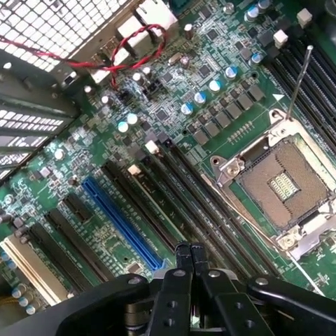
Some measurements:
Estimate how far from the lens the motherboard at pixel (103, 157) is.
21.9 cm.
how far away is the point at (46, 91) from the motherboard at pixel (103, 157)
6.3 cm.
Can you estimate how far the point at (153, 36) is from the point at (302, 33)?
9.9 cm.
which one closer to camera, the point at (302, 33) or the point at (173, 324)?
The point at (173, 324).
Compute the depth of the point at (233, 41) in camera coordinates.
20.4 cm.
